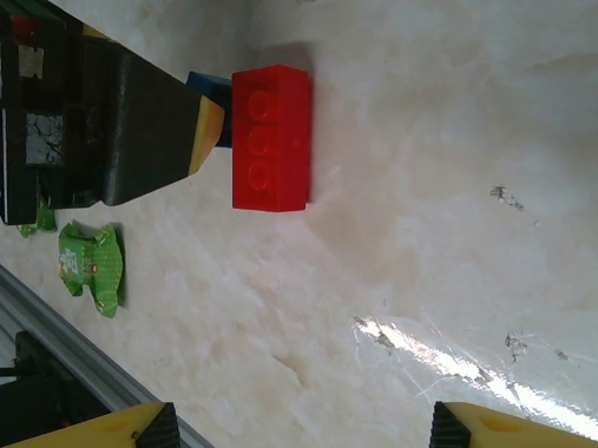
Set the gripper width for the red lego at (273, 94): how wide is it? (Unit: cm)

Close to 3.7 cm.

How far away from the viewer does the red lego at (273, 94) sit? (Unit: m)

That's 0.203 m.

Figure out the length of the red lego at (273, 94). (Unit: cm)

About 6.3 cm.

